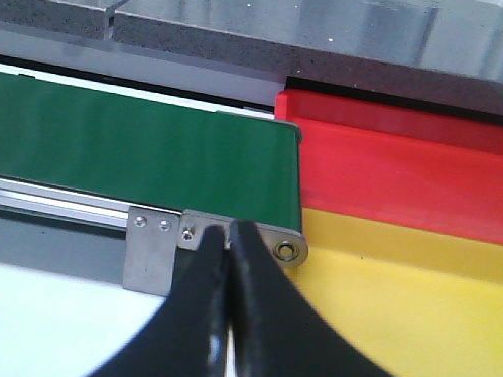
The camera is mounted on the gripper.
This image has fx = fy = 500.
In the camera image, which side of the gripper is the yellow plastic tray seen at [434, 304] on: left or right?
right
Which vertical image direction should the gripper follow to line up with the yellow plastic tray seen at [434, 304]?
down
